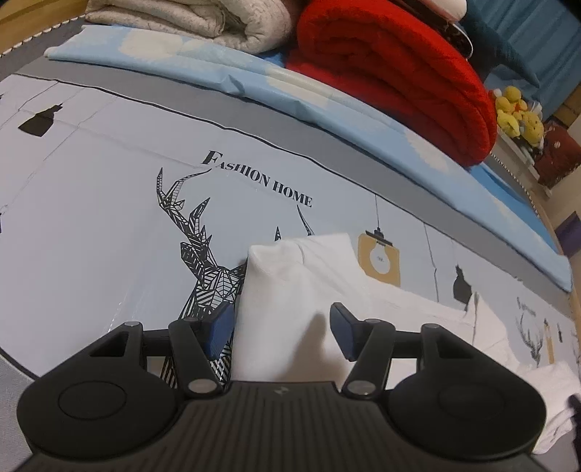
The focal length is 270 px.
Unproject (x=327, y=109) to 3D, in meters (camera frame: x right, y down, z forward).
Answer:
(0.071, -0.218, 0.399)

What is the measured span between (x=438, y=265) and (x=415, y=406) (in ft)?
1.076

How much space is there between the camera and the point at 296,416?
5.1 centimetres

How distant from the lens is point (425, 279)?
11.75 inches

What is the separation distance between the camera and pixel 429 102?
47.0 centimetres

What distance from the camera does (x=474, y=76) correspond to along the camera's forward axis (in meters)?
0.403

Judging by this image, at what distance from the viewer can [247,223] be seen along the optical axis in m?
0.242

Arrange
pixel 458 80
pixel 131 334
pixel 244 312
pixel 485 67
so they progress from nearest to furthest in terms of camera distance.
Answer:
pixel 131 334
pixel 244 312
pixel 458 80
pixel 485 67

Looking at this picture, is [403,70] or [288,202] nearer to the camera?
[288,202]

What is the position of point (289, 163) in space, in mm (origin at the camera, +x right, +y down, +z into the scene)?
(7, -95, 313)

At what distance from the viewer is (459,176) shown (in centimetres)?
49.9

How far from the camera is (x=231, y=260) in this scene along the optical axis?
21.7 cm

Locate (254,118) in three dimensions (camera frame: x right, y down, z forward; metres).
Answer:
(-0.040, -0.170, 0.341)

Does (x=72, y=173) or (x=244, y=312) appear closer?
(x=244, y=312)

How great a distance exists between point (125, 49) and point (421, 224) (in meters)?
0.570

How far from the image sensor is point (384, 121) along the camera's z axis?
1.533ft

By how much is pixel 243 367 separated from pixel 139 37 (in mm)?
559

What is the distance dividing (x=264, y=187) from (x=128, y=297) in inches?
6.64

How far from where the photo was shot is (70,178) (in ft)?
0.628

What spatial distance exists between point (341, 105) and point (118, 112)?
36.1 cm

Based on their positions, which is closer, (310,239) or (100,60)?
(310,239)

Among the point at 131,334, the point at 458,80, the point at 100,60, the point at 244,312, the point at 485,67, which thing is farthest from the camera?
the point at 485,67

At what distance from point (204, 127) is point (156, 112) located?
67 mm
